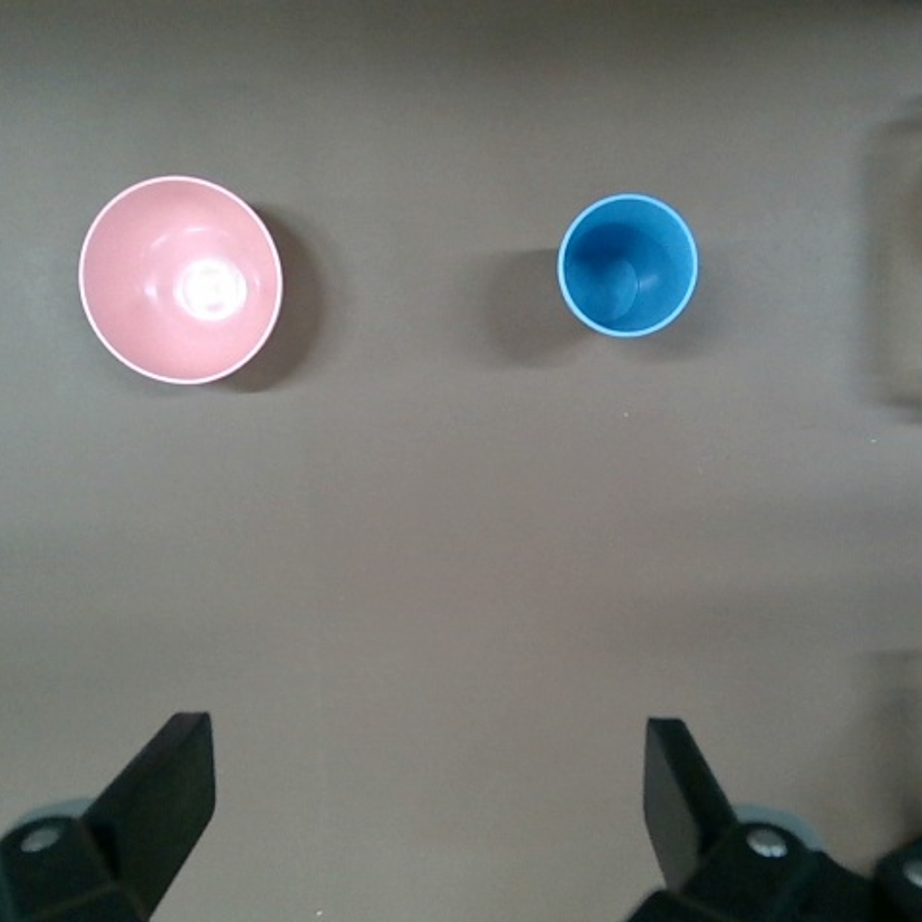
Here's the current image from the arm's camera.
How wide does the pink bowl at pixel (179,260) measure, in mm? No need to be exact.

Around 130 mm

How far away from the viewer does the pink bowl at pixel (179,260) sit, in mm? No need to be exact.

Around 526 mm

Estimate, in the real 3D scene, the distance from the blue bowl at pixel (627,258) to the pink bowl at pixel (179,260). (Unit: mm) No need to be exact.

Around 318 mm

